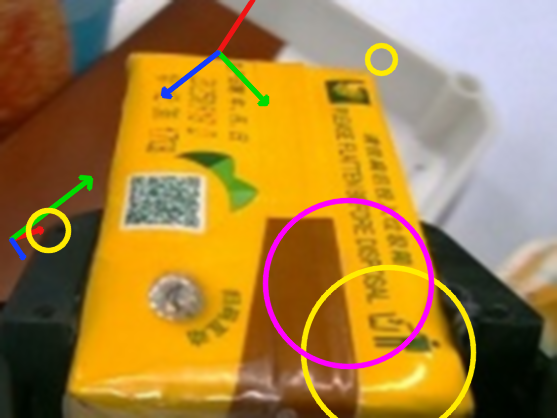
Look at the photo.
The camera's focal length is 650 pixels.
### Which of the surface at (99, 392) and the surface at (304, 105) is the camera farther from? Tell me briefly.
The surface at (304, 105), it's more distant.

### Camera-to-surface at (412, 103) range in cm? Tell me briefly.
Its depth is about 34.3 cm.

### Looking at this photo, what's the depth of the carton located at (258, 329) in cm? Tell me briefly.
It's 7.0 cm away.

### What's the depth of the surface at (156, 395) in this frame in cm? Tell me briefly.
Approximately 6.4 cm.

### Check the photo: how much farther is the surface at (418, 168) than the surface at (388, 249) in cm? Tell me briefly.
Close to 25.2 cm.

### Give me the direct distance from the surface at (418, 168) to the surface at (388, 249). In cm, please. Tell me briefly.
approx 25.8 cm

